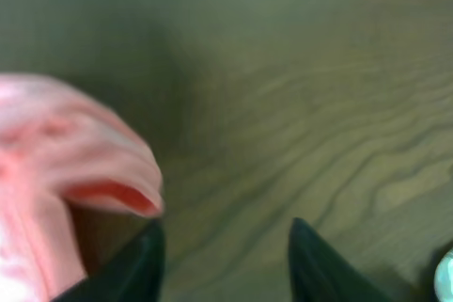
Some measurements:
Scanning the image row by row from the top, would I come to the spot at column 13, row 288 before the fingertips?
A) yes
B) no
B
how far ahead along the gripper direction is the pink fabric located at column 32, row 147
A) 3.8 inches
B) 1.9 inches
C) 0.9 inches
B
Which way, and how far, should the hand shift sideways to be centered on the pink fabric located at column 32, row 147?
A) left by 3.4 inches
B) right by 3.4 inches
A
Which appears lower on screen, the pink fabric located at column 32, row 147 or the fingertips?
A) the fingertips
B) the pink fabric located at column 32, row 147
A
